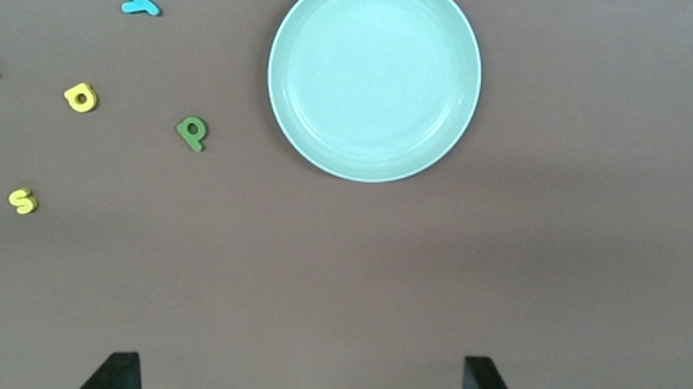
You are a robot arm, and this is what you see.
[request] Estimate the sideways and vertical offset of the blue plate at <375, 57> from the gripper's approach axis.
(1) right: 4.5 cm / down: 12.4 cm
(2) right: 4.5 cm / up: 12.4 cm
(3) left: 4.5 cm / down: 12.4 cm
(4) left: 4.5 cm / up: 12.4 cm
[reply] (2)
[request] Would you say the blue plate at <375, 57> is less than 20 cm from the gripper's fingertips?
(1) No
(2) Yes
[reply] (1)
